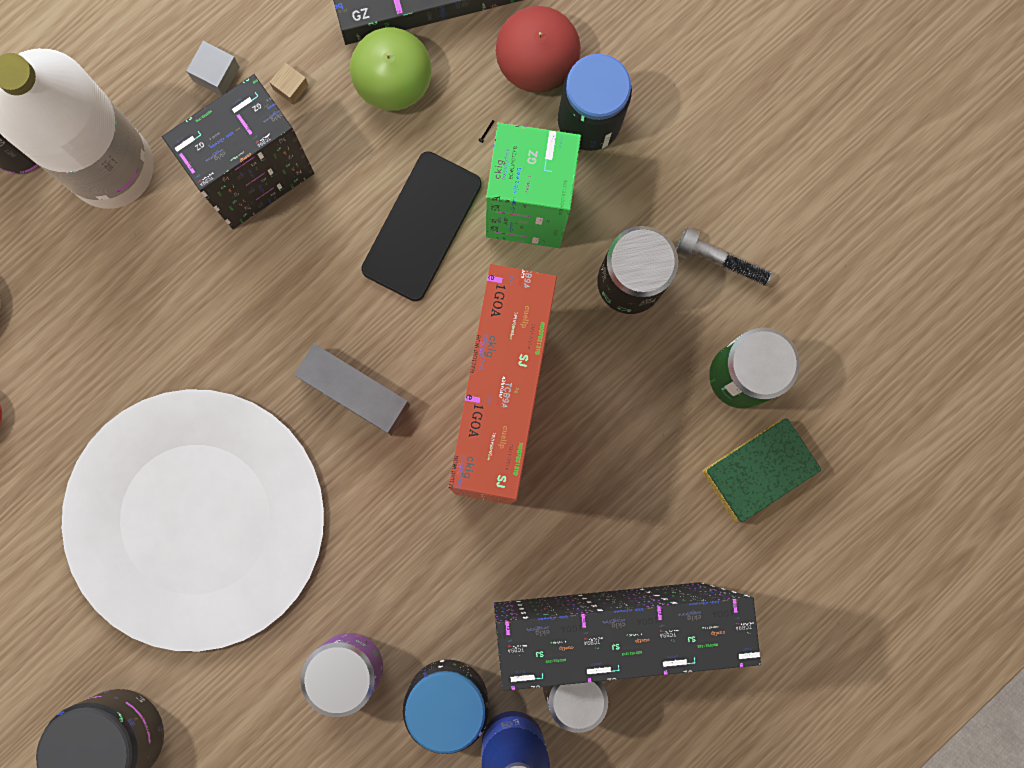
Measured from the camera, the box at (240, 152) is 4.3 feet away.
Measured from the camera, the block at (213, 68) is 4.8 feet away.
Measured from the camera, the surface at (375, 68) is 4.7 feet away.
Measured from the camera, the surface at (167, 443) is 4.8 feet away.
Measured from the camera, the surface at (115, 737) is 4.3 feet away.
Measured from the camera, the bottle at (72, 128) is 4.1 feet away.
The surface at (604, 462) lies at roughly 4.8 feet from the camera.
